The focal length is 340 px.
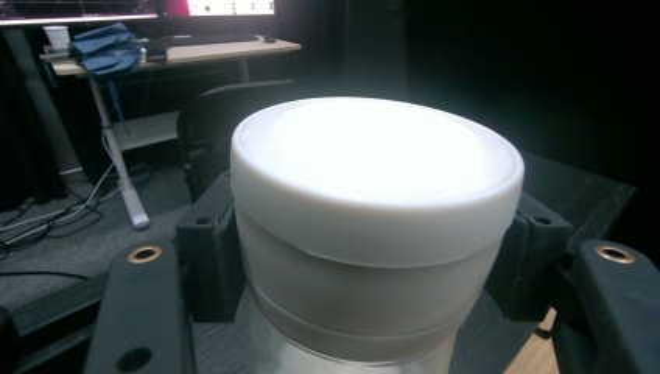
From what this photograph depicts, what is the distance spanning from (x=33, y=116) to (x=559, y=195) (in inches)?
83.55

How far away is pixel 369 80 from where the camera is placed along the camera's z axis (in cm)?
137.9

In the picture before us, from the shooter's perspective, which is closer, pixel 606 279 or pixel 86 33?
pixel 606 279

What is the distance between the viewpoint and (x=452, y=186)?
60mm

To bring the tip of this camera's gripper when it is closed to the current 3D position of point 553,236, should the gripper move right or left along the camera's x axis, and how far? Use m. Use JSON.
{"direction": "right", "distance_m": 0.039}

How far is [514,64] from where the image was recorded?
3.224 ft

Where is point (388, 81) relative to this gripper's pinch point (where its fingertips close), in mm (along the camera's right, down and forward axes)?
(241, -445, 1294)

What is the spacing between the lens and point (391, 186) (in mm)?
59

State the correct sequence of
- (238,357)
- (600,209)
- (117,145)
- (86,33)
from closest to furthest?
(238,357)
(600,209)
(86,33)
(117,145)

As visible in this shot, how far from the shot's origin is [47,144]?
169.0 centimetres

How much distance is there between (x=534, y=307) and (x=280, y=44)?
1.897 meters

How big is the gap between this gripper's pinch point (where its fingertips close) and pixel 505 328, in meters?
0.127

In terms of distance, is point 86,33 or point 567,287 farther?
point 86,33

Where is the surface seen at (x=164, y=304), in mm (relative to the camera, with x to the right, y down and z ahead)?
(-28, 20, 57)

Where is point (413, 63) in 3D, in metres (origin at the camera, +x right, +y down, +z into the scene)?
(0.333, -0.483, 1.315)

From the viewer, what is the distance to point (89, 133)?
5.827ft

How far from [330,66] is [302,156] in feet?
4.888

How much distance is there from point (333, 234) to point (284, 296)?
0.022 metres

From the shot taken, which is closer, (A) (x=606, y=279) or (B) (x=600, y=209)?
(A) (x=606, y=279)

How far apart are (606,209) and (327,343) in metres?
0.313

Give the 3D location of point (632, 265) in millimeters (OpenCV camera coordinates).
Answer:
(57, 15, 63)

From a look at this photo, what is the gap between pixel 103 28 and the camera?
133.1 cm

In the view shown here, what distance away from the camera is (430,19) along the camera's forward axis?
119.4cm

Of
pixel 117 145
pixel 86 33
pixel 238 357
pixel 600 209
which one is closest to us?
pixel 238 357

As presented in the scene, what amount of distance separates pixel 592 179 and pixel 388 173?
1.178 feet

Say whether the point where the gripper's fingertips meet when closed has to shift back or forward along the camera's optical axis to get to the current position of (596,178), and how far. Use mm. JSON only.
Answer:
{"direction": "forward", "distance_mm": 216}

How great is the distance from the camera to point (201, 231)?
0.239 ft
